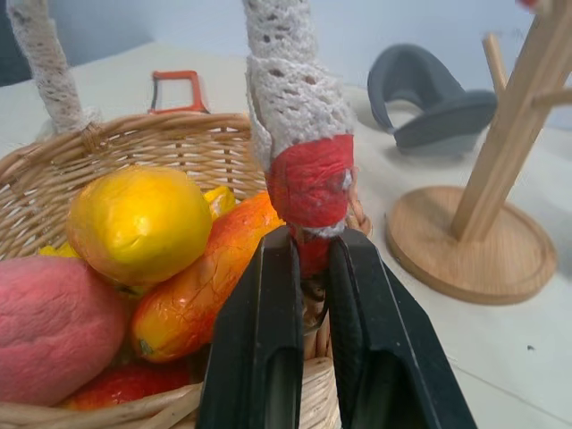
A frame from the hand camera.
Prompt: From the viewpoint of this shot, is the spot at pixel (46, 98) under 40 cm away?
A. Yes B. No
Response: A. Yes

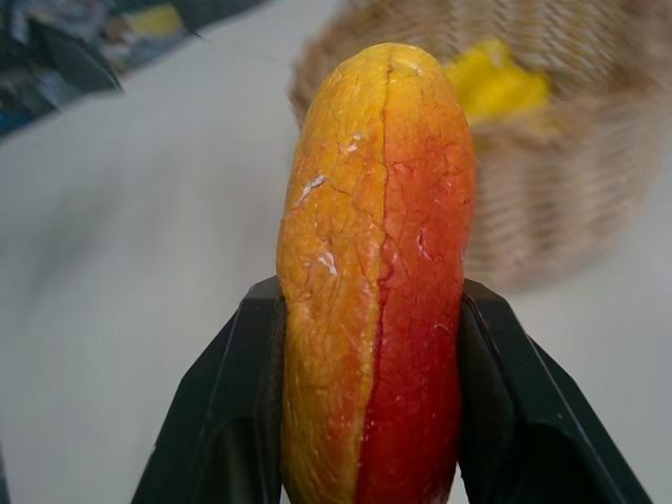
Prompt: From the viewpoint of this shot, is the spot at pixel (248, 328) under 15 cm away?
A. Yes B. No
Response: A. Yes

